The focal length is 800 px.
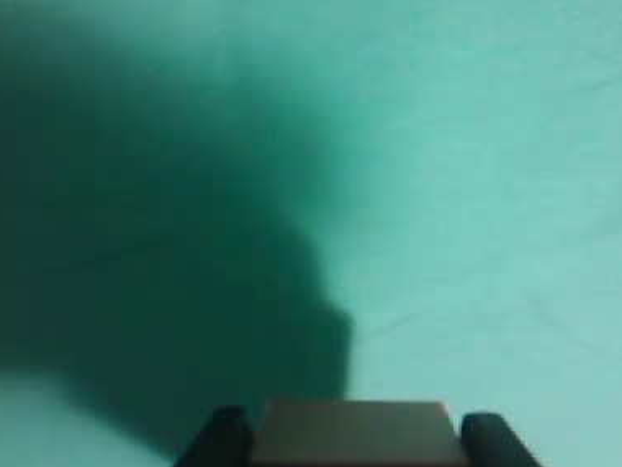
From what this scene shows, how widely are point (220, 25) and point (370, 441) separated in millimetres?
81

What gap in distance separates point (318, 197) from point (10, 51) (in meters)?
0.061

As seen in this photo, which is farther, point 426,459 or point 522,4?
point 522,4

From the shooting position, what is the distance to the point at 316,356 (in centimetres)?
15.9

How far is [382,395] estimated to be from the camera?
0.529ft

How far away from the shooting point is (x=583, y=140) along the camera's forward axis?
158 millimetres

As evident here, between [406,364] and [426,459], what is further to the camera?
[406,364]

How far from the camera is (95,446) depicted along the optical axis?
0.517 feet

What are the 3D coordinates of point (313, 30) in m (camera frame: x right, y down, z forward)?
(0.001, -0.038, 0.151)

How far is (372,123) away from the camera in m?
0.154

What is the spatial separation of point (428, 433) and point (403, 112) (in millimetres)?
65

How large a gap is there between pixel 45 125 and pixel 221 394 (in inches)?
2.37

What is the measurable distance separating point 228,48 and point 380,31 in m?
0.029

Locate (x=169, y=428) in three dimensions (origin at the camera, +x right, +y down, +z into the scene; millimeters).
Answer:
(-27, 38, 158)

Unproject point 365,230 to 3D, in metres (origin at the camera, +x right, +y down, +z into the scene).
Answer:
(0.011, -0.001, 0.157)

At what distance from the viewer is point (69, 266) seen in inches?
6.03

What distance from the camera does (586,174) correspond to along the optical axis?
0.521 feet

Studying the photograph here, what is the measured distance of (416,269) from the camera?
15.9cm

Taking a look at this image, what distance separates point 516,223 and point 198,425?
7.4 cm

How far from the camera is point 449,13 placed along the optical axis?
0.500 feet
